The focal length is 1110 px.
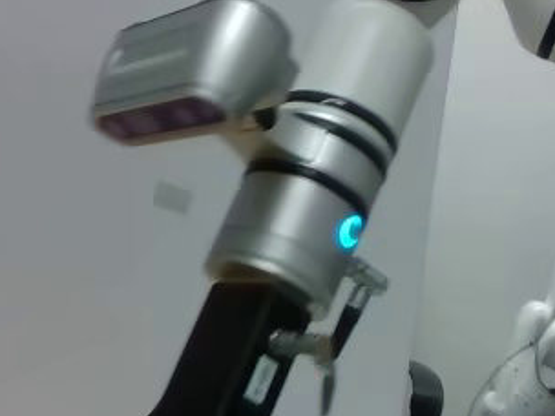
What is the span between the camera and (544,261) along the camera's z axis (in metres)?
2.700

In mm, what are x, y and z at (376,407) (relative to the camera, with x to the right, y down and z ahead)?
(80, 161, 896)

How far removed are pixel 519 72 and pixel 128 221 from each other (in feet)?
6.414

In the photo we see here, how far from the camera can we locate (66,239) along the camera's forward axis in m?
0.909

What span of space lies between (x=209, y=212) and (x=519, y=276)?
1.924 m

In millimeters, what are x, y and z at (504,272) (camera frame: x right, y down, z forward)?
(544, 158, 2718)

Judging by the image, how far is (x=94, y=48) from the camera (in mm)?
904

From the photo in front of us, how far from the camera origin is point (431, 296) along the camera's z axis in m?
2.750

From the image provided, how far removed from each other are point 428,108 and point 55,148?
0.987 feet

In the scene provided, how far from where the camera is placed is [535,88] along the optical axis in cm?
270.1

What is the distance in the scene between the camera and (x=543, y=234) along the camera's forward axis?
106.32 inches

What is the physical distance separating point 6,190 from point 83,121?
0.284ft

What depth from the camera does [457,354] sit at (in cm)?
274.4

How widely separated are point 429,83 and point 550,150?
6.180 feet

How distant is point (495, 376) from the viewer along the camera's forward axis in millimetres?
2141

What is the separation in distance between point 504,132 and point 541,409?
88.9cm

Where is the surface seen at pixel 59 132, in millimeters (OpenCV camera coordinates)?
(-178, -62, 907)

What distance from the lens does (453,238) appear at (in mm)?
2739
